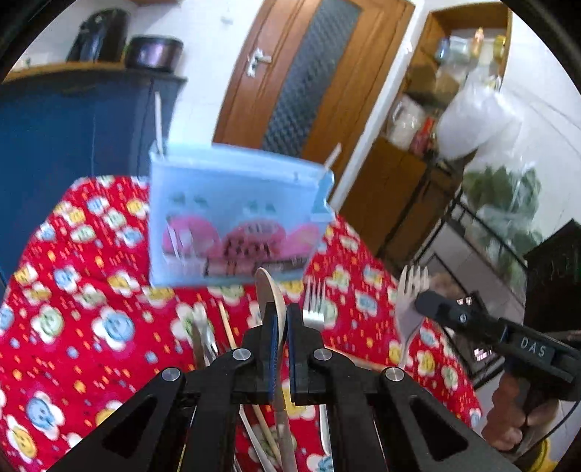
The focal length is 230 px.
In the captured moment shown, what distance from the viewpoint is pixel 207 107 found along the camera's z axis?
1144 mm

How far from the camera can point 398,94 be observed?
1.06 meters

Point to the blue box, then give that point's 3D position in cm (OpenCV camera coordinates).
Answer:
(234, 215), at (-4.7, -1.8, 18.7)

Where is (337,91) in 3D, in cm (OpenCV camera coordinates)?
(28.5, -87.8, 117.0)

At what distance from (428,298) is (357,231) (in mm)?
1123

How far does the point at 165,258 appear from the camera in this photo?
0.618 feet

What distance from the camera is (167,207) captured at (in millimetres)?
163

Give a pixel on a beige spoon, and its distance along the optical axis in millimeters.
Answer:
(269, 292), 112 millimeters

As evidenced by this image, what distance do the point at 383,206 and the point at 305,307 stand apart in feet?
3.10

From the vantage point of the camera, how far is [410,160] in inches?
36.25

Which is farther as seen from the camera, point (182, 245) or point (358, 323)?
point (358, 323)

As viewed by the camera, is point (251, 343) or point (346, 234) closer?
point (251, 343)

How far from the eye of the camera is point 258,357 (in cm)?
6.6

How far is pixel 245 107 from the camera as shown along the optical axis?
3.807ft

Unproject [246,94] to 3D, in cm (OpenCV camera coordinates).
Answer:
(-24.5, -81.2, 111.7)

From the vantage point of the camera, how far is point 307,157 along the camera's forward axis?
1398 mm

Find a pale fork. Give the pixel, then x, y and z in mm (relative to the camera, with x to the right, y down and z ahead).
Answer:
(410, 304), at (88, 48, 146)

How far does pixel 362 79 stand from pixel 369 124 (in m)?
0.30

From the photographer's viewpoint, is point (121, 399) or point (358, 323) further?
point (358, 323)

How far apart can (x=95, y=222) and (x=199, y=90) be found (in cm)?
120.8
